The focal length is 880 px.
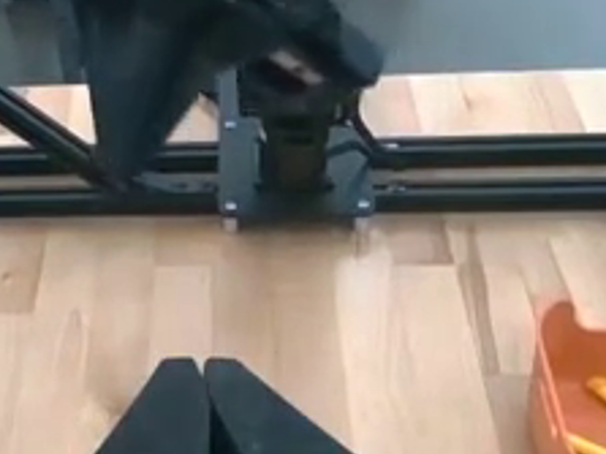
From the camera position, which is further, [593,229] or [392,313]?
[593,229]

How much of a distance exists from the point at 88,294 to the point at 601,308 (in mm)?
382

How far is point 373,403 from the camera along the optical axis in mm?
624

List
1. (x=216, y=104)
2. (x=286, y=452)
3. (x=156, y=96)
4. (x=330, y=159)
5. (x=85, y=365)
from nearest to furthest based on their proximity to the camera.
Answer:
(x=286, y=452) < (x=156, y=96) < (x=85, y=365) < (x=330, y=159) < (x=216, y=104)

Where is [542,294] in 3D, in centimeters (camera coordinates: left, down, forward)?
(-17.2, 5.2, 71.1)

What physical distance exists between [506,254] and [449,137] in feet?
0.407

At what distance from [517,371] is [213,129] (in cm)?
34.6

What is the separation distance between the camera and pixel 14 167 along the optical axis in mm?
748

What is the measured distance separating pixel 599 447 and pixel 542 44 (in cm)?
194.2

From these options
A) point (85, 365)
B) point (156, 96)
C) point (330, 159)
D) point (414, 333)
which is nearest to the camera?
point (156, 96)

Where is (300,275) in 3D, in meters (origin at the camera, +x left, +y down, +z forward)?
(0.006, 0.039, 0.705)

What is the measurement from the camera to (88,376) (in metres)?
0.617

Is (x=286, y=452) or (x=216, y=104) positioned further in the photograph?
(x=216, y=104)

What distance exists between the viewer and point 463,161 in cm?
79.4

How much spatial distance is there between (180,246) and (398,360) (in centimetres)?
19.6

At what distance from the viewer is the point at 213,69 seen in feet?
1.089

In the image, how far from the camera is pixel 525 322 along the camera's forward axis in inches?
27.14

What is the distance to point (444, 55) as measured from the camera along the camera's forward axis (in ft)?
7.739

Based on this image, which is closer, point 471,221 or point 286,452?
point 286,452

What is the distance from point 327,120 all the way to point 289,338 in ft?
0.569

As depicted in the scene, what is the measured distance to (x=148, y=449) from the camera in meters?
0.077

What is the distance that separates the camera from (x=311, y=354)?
0.651 meters

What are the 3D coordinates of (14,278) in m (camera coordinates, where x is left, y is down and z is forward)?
(0.232, 0.041, 0.679)
